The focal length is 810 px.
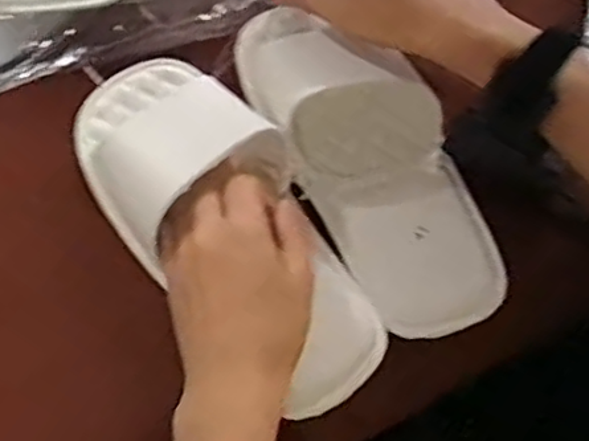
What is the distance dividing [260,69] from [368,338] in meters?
0.19

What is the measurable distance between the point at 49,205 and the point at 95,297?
0.06 m

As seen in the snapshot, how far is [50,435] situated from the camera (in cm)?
46.4

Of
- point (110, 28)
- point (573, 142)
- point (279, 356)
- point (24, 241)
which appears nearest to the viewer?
point (279, 356)

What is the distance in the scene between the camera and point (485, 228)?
0.47 m

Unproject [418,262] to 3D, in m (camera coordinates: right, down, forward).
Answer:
(0.071, 0.024, 0.464)

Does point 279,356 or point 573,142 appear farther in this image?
point 573,142

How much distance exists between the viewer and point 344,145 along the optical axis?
50.7 centimetres

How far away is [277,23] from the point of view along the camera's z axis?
558 mm

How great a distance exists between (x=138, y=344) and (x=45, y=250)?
7.9 centimetres

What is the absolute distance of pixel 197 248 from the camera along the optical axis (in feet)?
1.40

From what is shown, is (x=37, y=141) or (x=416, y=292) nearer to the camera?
(x=416, y=292)

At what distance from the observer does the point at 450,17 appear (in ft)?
1.48

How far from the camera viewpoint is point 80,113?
51.5cm

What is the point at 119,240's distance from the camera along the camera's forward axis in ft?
1.58

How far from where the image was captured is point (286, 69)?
1.678 ft

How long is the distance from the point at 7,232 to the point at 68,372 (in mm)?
91

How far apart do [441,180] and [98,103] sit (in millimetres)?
221

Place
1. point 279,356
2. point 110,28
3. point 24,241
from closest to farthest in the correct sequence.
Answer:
1. point 279,356
2. point 24,241
3. point 110,28

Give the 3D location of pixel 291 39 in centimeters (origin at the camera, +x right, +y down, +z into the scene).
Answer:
(-0.2, -11.7, 52.0)

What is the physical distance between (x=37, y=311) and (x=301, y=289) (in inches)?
6.62

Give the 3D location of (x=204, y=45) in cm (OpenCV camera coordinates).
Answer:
(-6.4, -12.4, 56.9)
